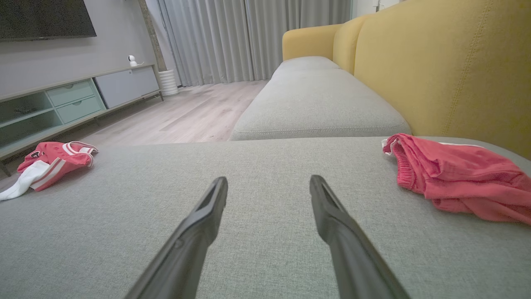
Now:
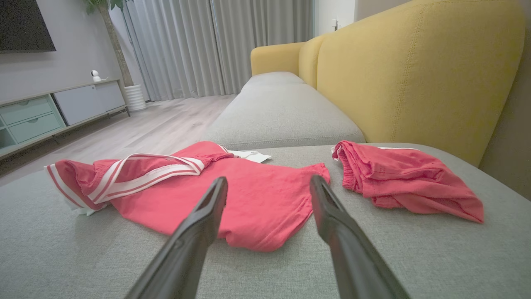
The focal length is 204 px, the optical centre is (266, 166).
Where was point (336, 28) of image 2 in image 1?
[378, 8]
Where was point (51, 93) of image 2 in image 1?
[93, 77]
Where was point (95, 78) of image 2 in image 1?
[132, 63]
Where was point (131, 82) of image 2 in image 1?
[164, 67]
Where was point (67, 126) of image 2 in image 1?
[107, 109]
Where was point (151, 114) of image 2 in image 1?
[183, 99]
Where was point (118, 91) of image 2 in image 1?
[153, 76]
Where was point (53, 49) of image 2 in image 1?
[94, 34]
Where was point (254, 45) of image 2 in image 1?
[286, 28]
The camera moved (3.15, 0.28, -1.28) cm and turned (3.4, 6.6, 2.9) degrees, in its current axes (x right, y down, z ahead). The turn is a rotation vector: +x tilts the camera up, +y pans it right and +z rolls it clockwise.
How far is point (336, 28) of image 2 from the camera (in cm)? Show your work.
In image 1: (378, 8)
Lens distortion: too large to triangulate
Estimated depth ~ 194.6 cm
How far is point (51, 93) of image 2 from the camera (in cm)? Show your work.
In image 1: (93, 77)
Lens distortion: too large to triangulate
Estimated depth ~ 176.0 cm
